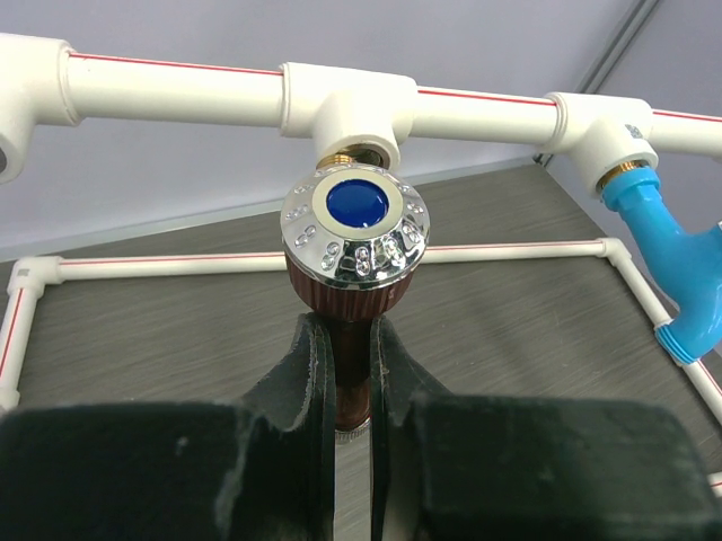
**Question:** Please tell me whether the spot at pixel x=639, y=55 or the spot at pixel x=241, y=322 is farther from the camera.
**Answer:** The spot at pixel x=639, y=55.

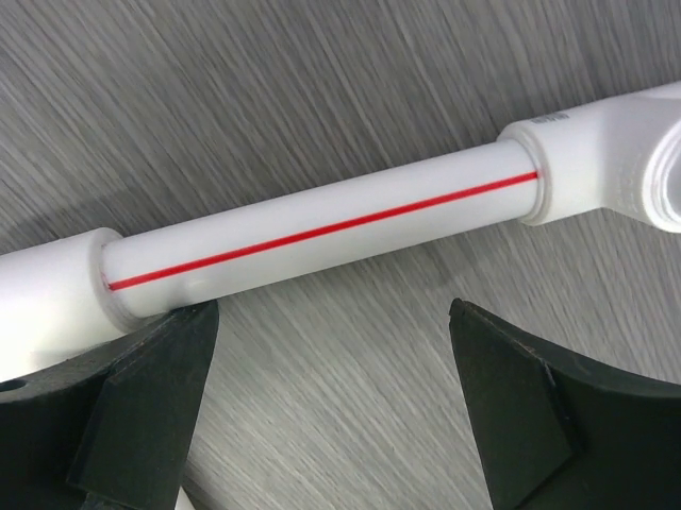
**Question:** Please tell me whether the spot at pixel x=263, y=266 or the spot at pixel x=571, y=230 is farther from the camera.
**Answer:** The spot at pixel x=571, y=230.

